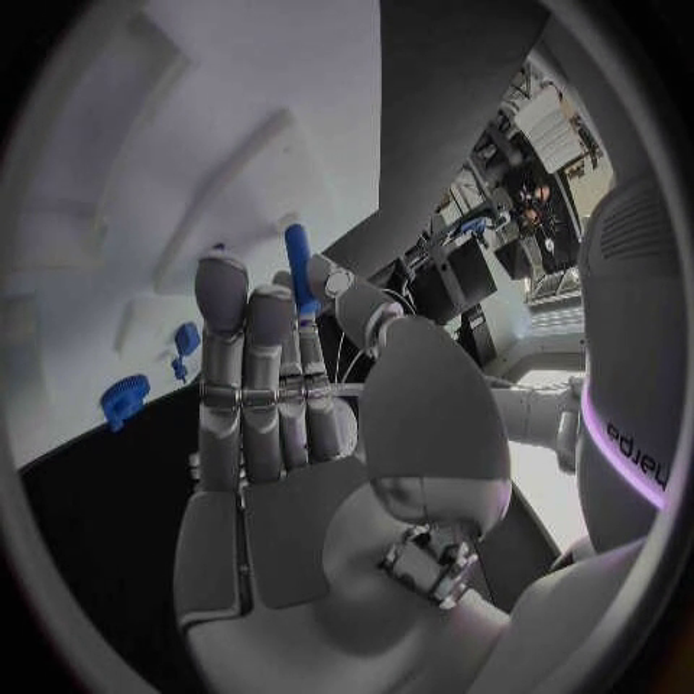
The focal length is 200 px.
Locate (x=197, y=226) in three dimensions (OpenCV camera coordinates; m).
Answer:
(-0.075, -0.050, 0.078)

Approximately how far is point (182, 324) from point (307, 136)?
15.3 centimetres

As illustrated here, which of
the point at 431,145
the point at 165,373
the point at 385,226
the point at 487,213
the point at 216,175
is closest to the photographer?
the point at 216,175

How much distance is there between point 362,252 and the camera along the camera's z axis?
32.3 cm

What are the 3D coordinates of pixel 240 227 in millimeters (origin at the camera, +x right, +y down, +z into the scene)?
(-62, -59, 103)

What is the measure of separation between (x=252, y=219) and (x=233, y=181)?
0.101 feet

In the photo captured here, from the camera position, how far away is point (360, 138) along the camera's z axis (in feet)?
0.30

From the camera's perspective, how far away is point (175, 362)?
0.522 feet

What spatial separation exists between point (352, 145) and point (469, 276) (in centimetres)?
121.7

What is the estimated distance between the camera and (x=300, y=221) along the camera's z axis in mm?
139

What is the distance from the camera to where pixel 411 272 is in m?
1.09

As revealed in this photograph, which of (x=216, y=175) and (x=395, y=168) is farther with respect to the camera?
(x=395, y=168)

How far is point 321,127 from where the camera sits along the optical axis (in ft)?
0.24

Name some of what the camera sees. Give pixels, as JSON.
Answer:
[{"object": "blue peg", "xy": [297, 269]}]

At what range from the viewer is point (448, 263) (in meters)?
1.06

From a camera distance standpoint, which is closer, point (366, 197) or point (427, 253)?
point (366, 197)

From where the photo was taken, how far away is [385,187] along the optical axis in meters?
0.17

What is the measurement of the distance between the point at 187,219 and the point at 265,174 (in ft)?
0.14
